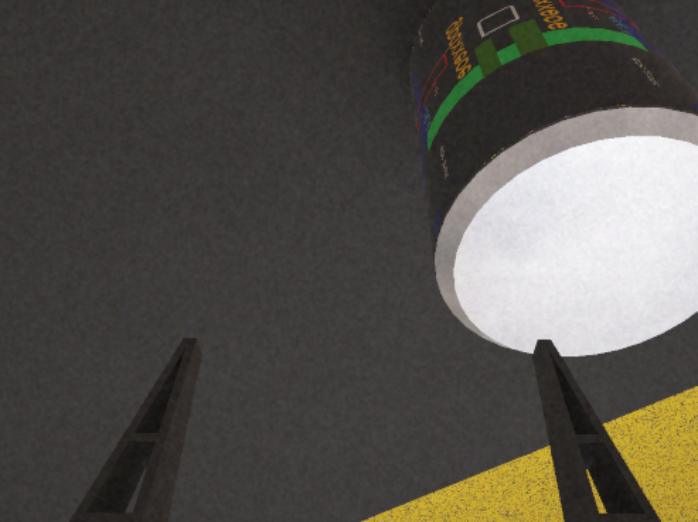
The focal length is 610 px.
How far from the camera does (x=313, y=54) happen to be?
0.720 feet

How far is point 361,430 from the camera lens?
377mm

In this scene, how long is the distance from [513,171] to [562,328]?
0.166 ft

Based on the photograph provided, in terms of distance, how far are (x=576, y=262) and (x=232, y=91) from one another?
0.483ft

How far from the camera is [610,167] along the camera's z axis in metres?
0.120

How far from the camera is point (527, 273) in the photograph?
0.139 metres

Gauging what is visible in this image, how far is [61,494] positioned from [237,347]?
21.4 cm

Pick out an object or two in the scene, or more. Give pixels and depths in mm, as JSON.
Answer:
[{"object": "can", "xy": [569, 166], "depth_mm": 120}]

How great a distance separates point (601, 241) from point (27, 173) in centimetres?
22.6

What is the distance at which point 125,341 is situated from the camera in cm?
32.4

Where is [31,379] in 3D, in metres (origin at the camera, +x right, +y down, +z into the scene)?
(-0.177, 0.067, 0.346)

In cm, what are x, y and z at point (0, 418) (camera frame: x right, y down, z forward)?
(-20.8, 9.4, 37.1)

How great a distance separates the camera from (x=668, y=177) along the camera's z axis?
12.1cm

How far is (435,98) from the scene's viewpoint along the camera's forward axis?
0.167 metres

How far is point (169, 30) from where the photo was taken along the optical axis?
0.706 feet
